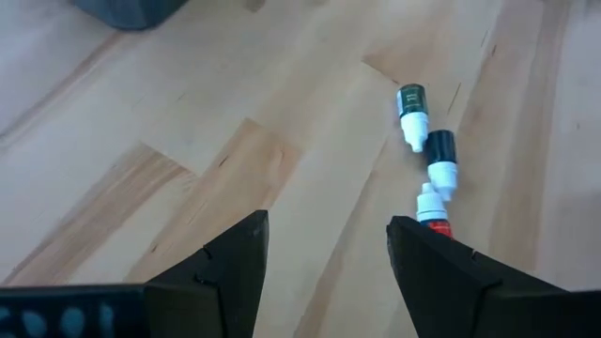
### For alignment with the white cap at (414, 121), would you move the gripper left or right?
right

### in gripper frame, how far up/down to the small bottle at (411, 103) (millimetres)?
up 28 mm

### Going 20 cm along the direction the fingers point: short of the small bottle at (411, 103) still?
no

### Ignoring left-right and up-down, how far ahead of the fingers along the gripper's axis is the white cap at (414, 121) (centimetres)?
11.5 cm

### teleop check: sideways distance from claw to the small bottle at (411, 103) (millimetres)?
right 67 mm

